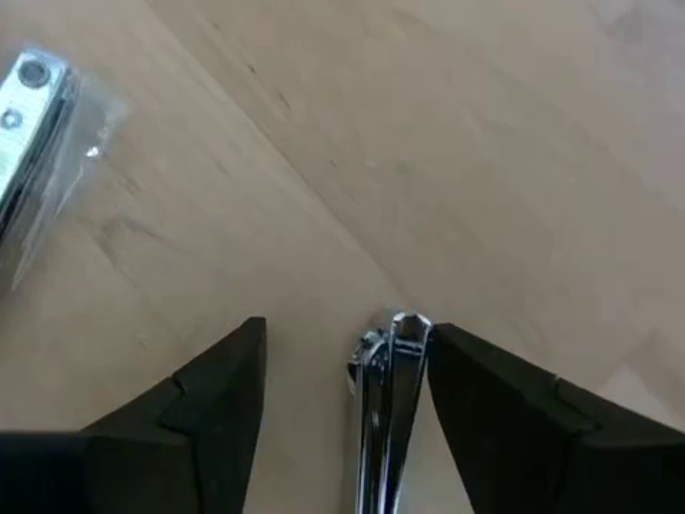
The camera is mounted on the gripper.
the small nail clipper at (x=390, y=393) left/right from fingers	Right: 10 millimetres.
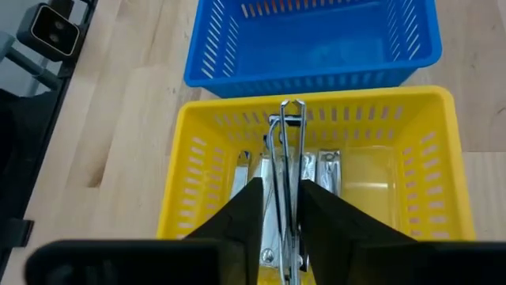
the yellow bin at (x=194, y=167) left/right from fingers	Left: 51 millimetres.
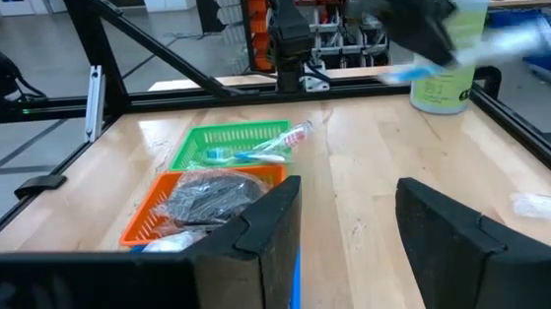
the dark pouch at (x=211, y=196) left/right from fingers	Left: 119 millimetres.
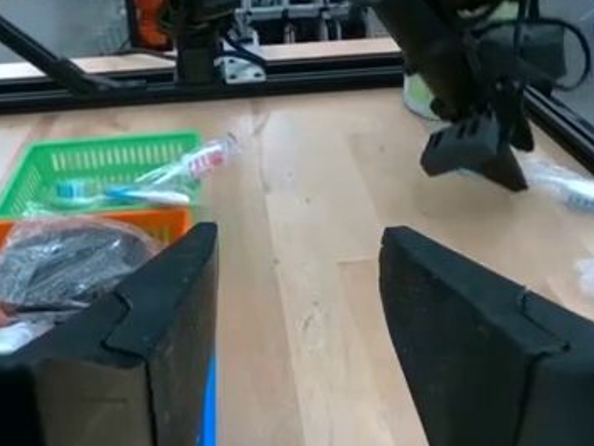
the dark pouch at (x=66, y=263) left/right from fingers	Left: 118 millimetres.
